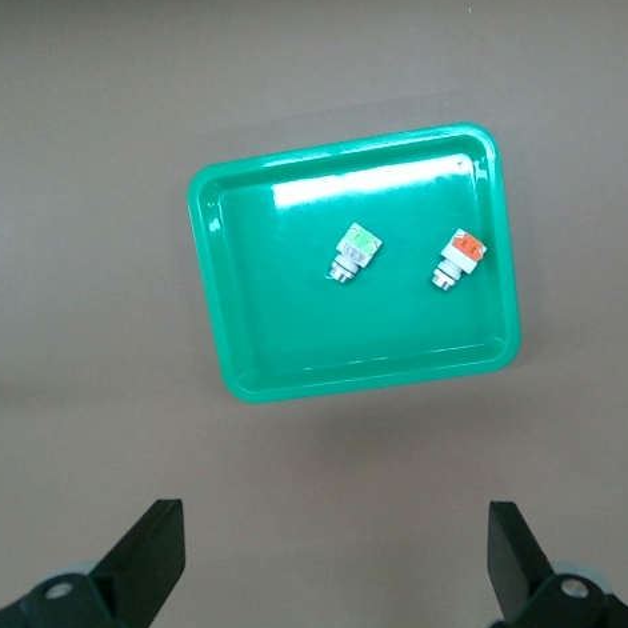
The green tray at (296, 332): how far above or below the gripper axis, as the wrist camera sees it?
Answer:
Up 0.6 cm
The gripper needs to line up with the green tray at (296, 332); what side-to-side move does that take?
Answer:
Left 7.7 cm
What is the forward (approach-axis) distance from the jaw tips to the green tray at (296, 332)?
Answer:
44.0 cm
